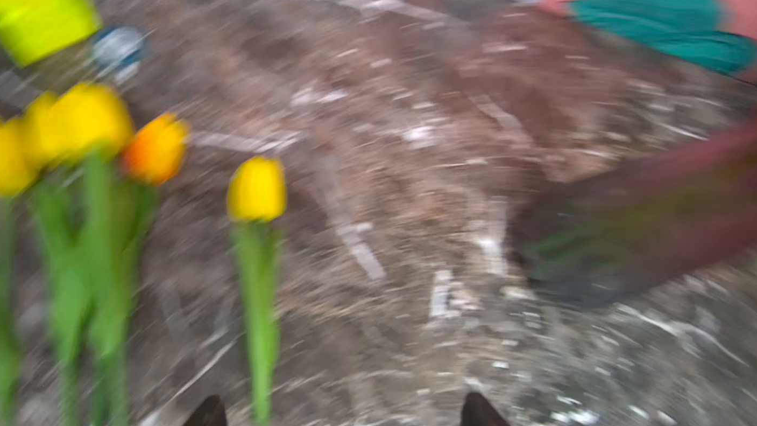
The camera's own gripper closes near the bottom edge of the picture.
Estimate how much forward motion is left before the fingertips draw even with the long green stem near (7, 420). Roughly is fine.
About 7 cm, forward only.

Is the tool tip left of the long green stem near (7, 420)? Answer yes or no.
no

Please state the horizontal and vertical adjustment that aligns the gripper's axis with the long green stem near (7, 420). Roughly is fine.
The gripper should go 19 cm to the left and 10 cm down.

